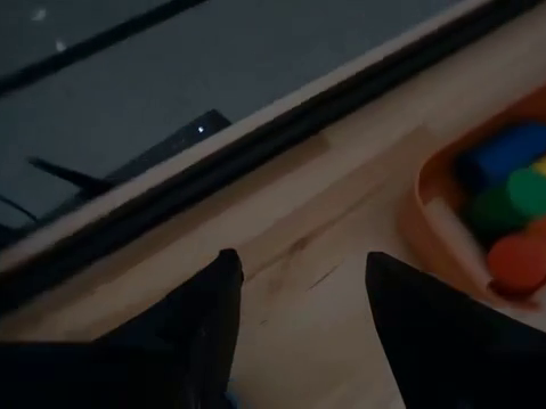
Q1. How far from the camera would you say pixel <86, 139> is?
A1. 120.8 cm.

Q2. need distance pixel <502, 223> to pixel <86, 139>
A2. 126.0 cm.

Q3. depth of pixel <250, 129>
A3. 26.7 cm.

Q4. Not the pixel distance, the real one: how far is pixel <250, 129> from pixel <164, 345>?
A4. 22.4 cm.

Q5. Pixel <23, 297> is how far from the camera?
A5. 23.2 cm.

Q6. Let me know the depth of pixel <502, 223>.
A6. 22.1 cm.

